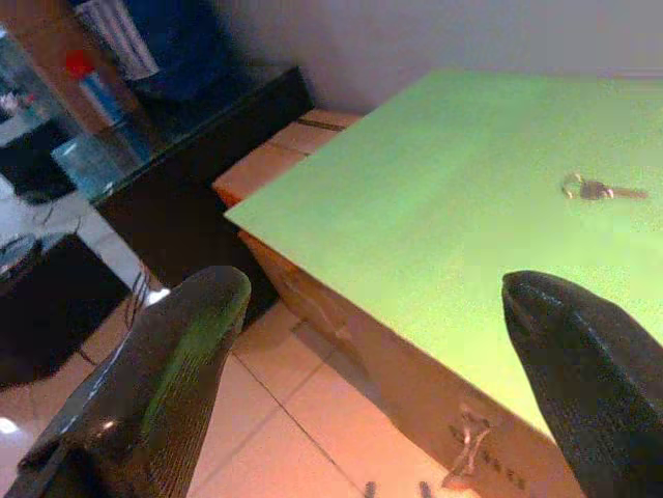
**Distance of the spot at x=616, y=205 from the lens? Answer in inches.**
It's roughly 14.5 in from the lens.

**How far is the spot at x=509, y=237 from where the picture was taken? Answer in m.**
That's 0.382 m.

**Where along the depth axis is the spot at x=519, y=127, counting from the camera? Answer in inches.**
I'd say 19.7 in.

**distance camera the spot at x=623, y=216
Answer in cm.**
Looks like 36.0 cm.

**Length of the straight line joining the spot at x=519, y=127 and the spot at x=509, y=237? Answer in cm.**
It's about 19.1 cm.

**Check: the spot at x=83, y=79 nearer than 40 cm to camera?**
No.

